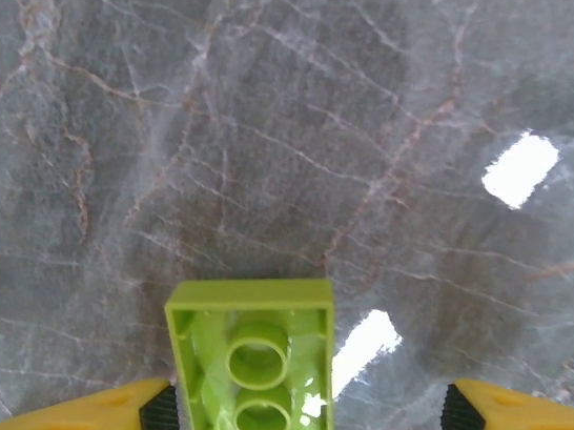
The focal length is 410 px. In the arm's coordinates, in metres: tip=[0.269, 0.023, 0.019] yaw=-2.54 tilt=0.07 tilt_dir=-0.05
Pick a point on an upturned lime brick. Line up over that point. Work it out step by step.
Upturned lime brick: at (250, 393)
Spot straight below the gripper: (309, 397)
Error right in the image ≈ -0.012 m
Error up in the image ≈ 0.005 m
Image right, in the arm's axes = (cos(yaw), sin(yaw)) = (cos(-2.54), sin(-2.54)) = (-0.824, -0.566)
Image up, in the arm's axes = (-sin(yaw), cos(yaw)) = (0.566, -0.824)
Move = error right * image right + error up * image up = -0.012 * (-0.824, -0.566) + 0.005 * (0.566, -0.824) = (0.013, 0.003) m
Target = tip + move = (0.269, 0.023) + (0.013, 0.003) = (0.282, 0.026) m
Length of the move = sqrt(0.013^2 + 0.003^2) = 0.013 m
Already lined up (within 0.02 m)? 0.013 < 0.02, so yes
